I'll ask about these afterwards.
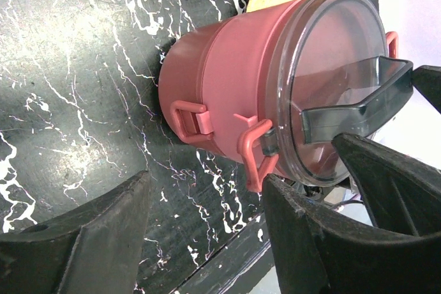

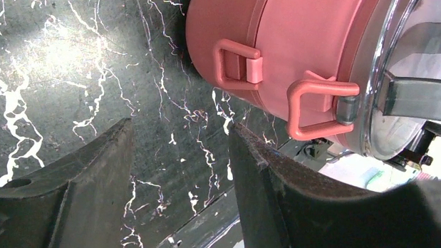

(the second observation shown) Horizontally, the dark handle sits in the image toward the right.
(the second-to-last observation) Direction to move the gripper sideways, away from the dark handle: left.
